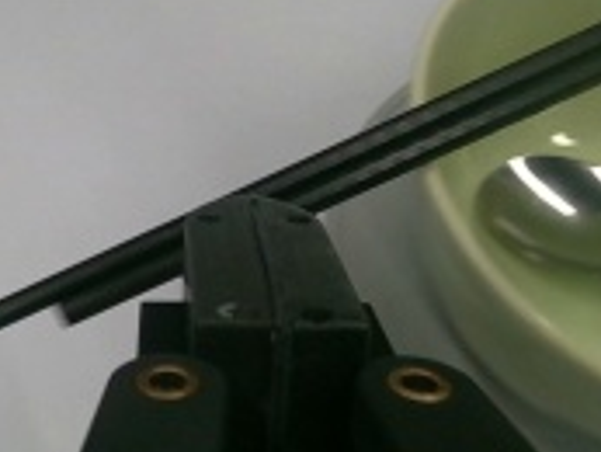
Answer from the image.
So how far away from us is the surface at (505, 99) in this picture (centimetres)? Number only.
15
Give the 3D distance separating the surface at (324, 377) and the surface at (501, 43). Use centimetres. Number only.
13
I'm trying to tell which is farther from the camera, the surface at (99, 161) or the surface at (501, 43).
surface at (99, 161)
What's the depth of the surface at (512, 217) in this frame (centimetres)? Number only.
20
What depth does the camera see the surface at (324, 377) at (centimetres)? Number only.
8
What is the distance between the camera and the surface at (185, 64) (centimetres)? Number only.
24
